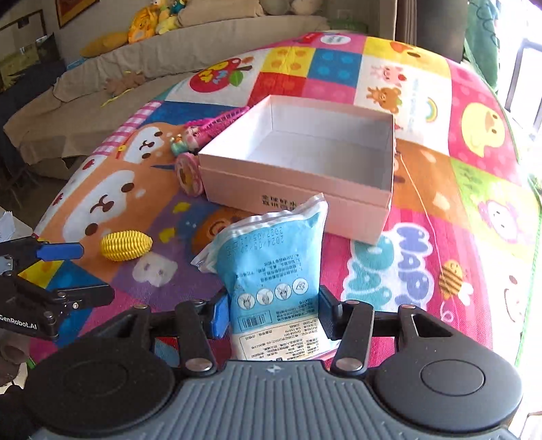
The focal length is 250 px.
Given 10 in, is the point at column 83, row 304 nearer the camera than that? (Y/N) Y.
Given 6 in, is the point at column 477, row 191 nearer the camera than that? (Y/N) N.
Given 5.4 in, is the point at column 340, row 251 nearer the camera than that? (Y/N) N.
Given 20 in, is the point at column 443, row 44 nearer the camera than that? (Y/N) N.
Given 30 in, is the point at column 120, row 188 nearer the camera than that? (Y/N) Y.
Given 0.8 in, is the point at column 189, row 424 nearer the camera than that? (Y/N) N.
